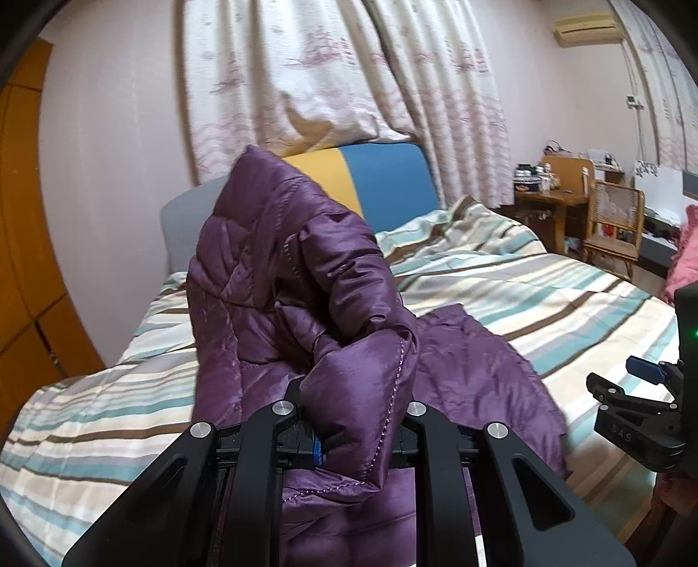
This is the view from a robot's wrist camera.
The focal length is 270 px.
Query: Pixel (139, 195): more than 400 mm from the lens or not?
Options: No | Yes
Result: Yes
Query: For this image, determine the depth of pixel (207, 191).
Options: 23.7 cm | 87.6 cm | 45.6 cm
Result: 87.6 cm
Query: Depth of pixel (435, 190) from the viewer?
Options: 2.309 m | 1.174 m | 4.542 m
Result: 1.174 m
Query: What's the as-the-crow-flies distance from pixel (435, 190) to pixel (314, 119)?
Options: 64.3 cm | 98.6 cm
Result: 64.3 cm
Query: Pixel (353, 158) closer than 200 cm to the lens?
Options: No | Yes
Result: Yes
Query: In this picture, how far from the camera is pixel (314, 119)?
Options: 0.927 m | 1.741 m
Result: 0.927 m
